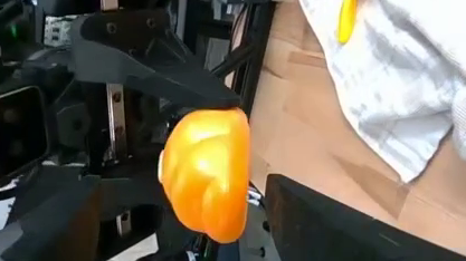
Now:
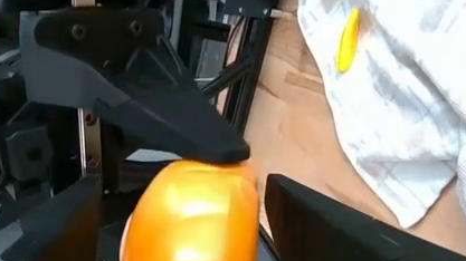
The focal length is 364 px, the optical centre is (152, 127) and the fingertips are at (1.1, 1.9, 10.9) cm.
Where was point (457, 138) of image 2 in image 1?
[451, 87]
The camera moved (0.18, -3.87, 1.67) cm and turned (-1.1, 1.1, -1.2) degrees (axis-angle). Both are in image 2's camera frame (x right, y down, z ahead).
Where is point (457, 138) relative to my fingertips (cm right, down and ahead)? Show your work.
Match in image 1: (451, 87)
Lens distortion: small
Without the rotation = (451, 87) rotated by (1.1, -1.1, 1.2) degrees = (441, 87)
Parallax in y = 87 - 138 = -51 px
Pixels from centre = 87 - 127 = -40 px
Depth = (focal length × move down - pixels from centre × move ahead) / parallax = (364 × (-3.87) - (-40) × 1.67) / (-51) = (-1408.68 - (-66.8)) / (-51) = -1341.88 / (-51) = 26.3 cm
Right of the camera ≈ 22.4 cm
Down from the camera ≈ 0.8 cm
From the fingertips = (right, down, depth) - fingertips = (22.4, 0.8, 26.3) - (1.1, 1.9, 10.9) = (21.3, -1.1, 15.4) cm
Would the fingertips close on that exact spot? no
